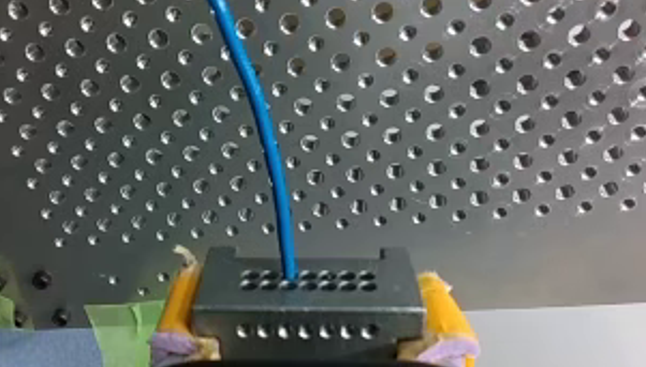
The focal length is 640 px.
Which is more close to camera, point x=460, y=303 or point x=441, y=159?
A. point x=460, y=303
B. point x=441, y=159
B
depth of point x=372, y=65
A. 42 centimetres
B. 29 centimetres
B
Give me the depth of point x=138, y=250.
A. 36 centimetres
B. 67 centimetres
A
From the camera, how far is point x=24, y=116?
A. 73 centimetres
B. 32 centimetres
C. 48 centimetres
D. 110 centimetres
B
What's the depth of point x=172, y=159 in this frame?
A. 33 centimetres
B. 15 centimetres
A
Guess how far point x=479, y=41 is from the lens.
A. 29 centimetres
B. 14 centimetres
A
